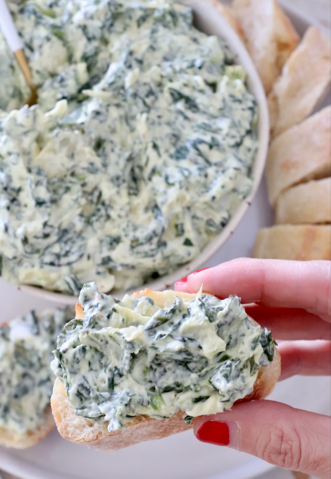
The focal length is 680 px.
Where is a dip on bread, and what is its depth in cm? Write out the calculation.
Position in the image: (159, 356)
Edges: (51, 365), (274, 348)
Apparent size = √((274 − 51)² + (365 − 348)²) = 224 px
Real size ≈ 7.2 cm
Depth = focal length × real size ÷ apparent size = 680 × 7.2 ÷ 224 = 21.9 cm
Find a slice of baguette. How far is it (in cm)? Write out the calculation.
Position in the image: (141, 422)
Edges: (60, 431), (279, 357)
Apparent size = √((279 − 60)² + (431 − 357)²) = 231 px
Real size ≈ 8.2 cm
Depth = focal length × real size ÷ apparent size = 680 × 8.2 ÷ 231 = 24.1 cm
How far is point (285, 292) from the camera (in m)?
0.275
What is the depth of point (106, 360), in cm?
22.1
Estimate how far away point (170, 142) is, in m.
0.315
